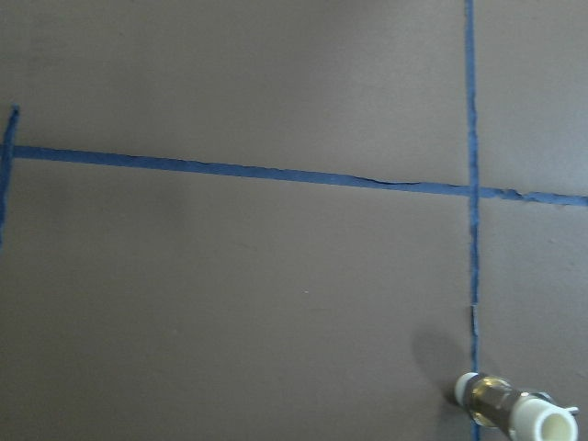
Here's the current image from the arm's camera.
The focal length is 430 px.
Seen from the camera, pixel 545,125 lies at a depth of 16.5 inches.
Seen from the camera, pixel 17,95 lies at a depth of 13.6 inches.
Seen from the camera, pixel 107,259 lies at a depth of 13.5 inches.
Seen from the camera, pixel 450,135 lies at a depth of 15.8 inches.
Seen from the camera, pixel 334,85 lies at a depth of 15.3 inches.
Seen from the camera, pixel 574,378 lies at a depth of 15.5 inches.
Pixel 65,91 appears at a camera distance of 13.8 inches.
